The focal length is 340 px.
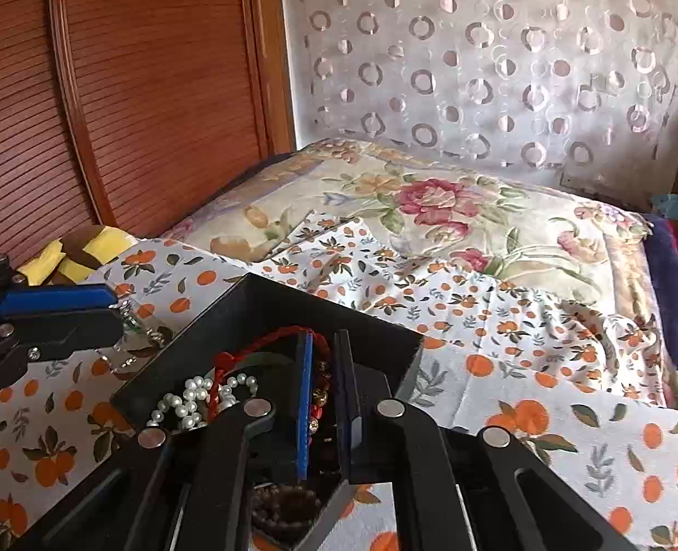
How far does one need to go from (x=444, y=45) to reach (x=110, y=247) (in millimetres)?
1805

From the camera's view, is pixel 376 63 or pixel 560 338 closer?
pixel 560 338

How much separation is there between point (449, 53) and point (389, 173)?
97.5 cm

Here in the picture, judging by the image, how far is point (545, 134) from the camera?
1479 millimetres

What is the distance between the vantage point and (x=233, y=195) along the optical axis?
3.097 feet

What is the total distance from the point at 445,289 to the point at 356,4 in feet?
5.849

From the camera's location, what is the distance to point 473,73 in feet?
4.860

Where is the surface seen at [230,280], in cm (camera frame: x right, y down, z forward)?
(-10.3, 0.5, 31.3)

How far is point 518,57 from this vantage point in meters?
1.307

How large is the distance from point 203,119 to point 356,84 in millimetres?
1224

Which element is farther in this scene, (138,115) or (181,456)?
(138,115)

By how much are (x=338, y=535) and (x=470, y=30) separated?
1973 mm

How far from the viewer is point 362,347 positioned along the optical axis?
196mm

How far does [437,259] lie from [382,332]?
58.8 centimetres

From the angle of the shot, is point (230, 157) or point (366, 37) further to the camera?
point (366, 37)

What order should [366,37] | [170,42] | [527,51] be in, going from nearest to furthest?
[170,42] < [527,51] < [366,37]

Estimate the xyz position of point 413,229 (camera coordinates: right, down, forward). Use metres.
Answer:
(0.196, -0.119, 0.876)

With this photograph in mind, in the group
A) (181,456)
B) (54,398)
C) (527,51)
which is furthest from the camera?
(527,51)

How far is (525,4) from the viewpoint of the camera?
3.603ft

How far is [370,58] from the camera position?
168.6cm

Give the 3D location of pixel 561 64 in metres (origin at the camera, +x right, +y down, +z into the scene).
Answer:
(1.161, -1.045, 1.204)

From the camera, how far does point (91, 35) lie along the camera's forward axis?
19.96 inches

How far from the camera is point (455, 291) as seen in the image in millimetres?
672
